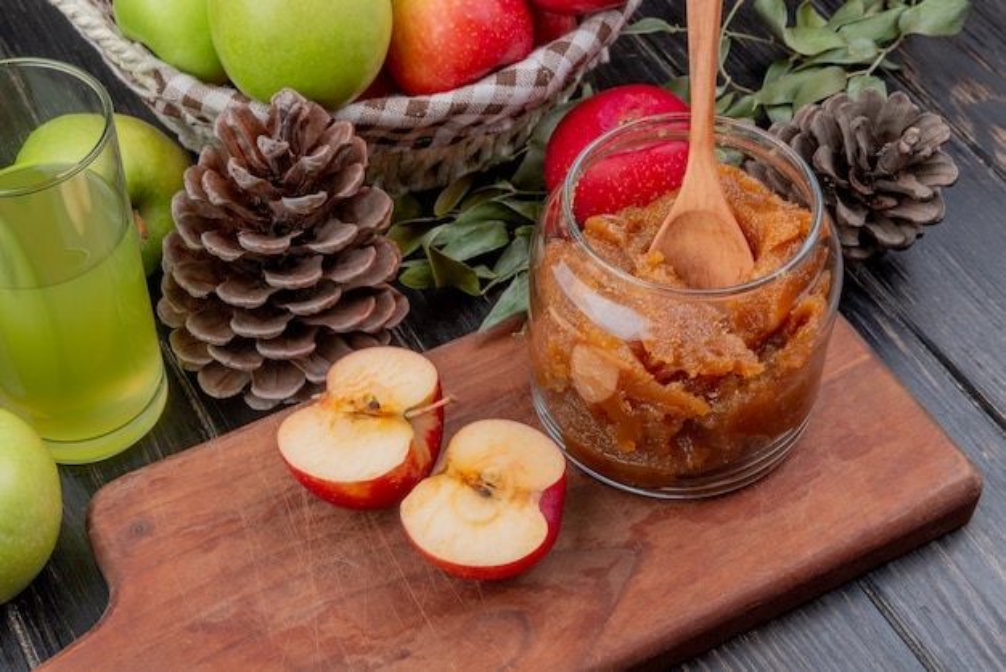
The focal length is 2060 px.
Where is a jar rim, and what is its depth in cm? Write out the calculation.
Pixel: (728, 132)
Opposite edges: (561, 187), (821, 206)
Size in pixels = √((821 - 561)² + (206 - 187)²) = 261 px
True size ≈ 9.7 cm
Depth = focal length × true size / size in pixels = 2060 × 9.7 / 261 = 76.6 cm
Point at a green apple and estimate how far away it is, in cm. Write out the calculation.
Pixel: (137, 168)
Opposite edges: (52, 119), (174, 221)
Size in pixels = √((174 - 52)² + (221 - 119)²) = 159 px
True size ≈ 6.6 cm
Depth = focal length × true size / size in pixels = 2060 × 6.6 / 159 = 85.5 cm
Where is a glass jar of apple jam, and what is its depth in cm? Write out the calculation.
Pixel: (678, 338)
Opposite edges: (624, 489), (752, 126)
Size in pixels = √((752 - 624)² + (489 - 126)²) = 385 px
True size ≈ 13.9 cm
Depth = focal length × true size / size in pixels = 2060 × 13.9 / 385 = 74.4 cm
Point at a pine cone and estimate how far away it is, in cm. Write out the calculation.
Pixel: (277, 254)
Opposite edges: (257, 409), (299, 97)
Size in pixels = √((299 - 257)² + (409 - 97)²) = 315 px
True size ≈ 12.3 cm
Depth = focal length × true size / size in pixels = 2060 × 12.3 / 315 = 80.4 cm
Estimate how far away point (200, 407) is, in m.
0.83
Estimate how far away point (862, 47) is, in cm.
93.7
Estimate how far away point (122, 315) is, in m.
0.78
